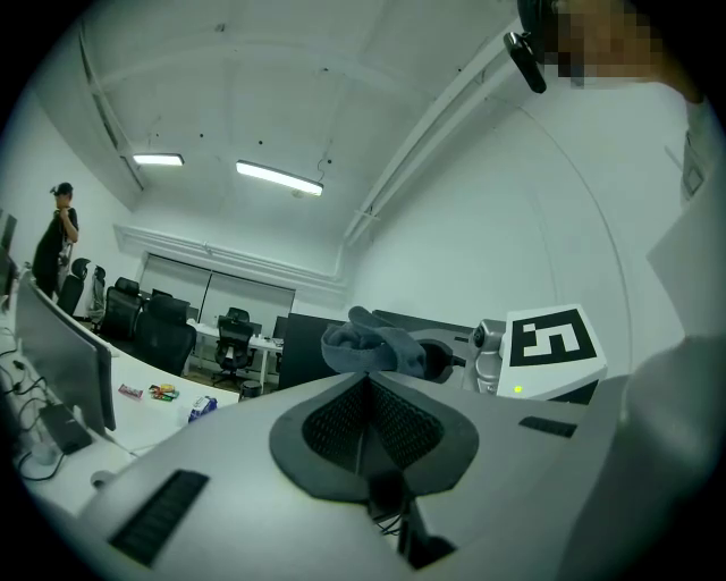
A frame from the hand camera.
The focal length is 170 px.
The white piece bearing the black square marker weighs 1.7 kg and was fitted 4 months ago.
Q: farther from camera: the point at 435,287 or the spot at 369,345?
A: The point at 435,287.
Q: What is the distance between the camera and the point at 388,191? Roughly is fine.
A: Around 194 centimeters.
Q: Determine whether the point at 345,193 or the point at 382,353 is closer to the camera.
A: The point at 382,353.
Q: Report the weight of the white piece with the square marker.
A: 1.7 kg
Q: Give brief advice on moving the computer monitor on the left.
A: Unplug cables; avoid pressing the screen.
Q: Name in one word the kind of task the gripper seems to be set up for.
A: Grasping
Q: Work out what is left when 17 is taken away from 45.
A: Taking 17 away from 45 leaves 28.
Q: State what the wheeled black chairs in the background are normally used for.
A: They are normally used for sitting at a desk.
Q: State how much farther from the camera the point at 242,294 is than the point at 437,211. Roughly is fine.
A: Around 139 centimeters.
